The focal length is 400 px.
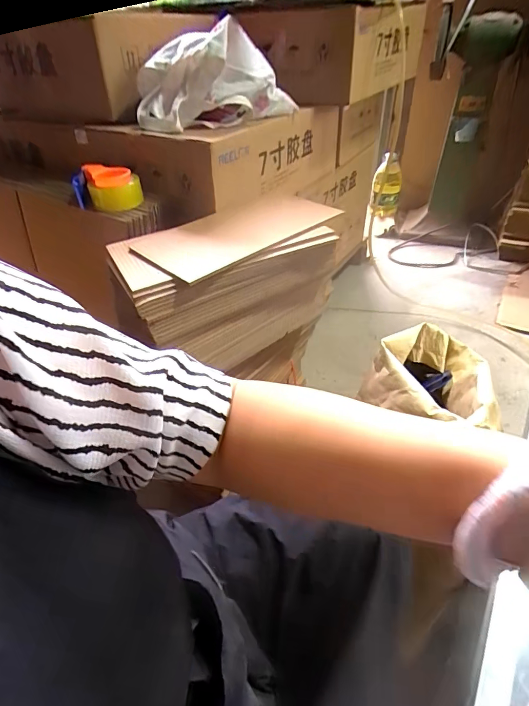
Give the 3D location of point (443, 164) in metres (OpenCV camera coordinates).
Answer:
(0.812, -0.857, 1.832)

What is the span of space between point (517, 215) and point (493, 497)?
6.423 feet

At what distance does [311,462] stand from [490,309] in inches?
61.15

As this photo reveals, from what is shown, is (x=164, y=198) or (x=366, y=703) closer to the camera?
(x=366, y=703)

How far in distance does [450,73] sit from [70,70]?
142.1 cm

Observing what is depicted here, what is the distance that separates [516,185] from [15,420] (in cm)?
213.1

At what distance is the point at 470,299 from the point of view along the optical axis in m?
1.566

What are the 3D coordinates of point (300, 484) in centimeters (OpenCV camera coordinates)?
(2.2, 8.2, 25.0)

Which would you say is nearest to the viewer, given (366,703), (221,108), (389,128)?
(366,703)

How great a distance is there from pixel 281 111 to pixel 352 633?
1083 millimetres

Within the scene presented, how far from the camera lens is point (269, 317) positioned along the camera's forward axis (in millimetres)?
802

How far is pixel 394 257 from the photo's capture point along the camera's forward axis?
6.227 feet

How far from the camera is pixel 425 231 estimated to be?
1954 mm

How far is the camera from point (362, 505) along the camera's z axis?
0.743ft

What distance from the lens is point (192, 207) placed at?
926 mm

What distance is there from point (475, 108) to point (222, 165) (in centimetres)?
132.3

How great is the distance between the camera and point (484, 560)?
0.577 ft

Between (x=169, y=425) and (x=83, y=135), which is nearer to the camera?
(x=169, y=425)

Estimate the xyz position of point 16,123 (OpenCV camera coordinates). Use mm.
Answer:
(-687, -634, 1114)

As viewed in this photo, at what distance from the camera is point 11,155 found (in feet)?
4.309

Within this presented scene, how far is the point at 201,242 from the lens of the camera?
2.693 ft

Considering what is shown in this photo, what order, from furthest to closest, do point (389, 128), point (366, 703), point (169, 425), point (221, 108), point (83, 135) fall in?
point (389, 128) > point (83, 135) > point (221, 108) > point (366, 703) > point (169, 425)

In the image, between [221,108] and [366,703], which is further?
[221,108]
